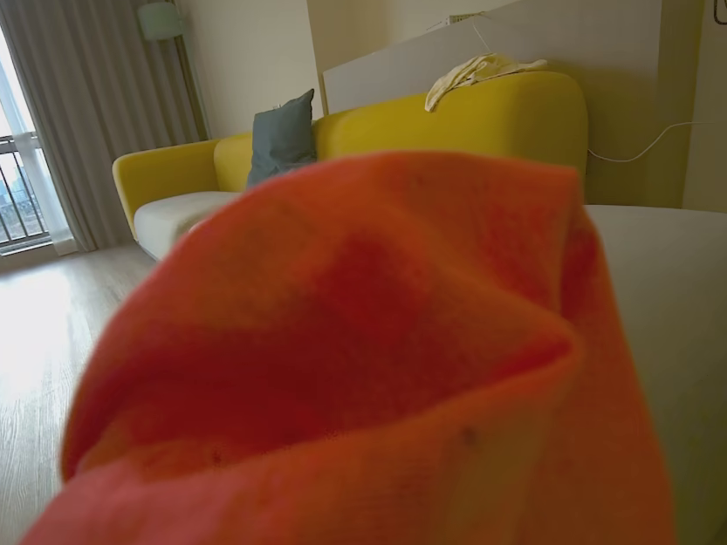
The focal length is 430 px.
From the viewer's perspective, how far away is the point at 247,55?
8.429 ft

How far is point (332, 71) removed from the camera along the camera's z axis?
1943 mm

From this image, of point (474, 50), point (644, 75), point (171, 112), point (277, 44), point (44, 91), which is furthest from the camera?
point (171, 112)

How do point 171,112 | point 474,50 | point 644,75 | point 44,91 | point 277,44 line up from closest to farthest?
point 644,75 < point 474,50 < point 277,44 < point 44,91 < point 171,112

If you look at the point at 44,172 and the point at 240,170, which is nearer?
the point at 240,170

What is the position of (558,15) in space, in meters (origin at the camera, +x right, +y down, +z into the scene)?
(0.524, -0.696, 1.195)

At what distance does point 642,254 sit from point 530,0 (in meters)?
0.924

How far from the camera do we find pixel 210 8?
2770 millimetres

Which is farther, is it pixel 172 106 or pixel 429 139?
pixel 172 106

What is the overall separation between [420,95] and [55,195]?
9.612 ft

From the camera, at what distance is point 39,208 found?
9.614 ft

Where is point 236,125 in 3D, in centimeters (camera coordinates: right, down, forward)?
(-90.7, -105.6, 301.1)

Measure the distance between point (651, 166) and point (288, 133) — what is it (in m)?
1.235

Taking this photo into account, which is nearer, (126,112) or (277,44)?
(277,44)

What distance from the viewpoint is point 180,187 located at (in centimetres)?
266.6

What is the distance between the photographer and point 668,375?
1.384ft

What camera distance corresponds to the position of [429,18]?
1.766 meters

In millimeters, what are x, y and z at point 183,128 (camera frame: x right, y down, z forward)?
(-1470, -1178, 3393)

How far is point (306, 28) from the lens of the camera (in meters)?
2.058

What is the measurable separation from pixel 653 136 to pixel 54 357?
76.83 inches

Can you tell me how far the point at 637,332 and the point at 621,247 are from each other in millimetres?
283

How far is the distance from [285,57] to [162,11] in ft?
4.950

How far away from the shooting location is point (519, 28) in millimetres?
1280
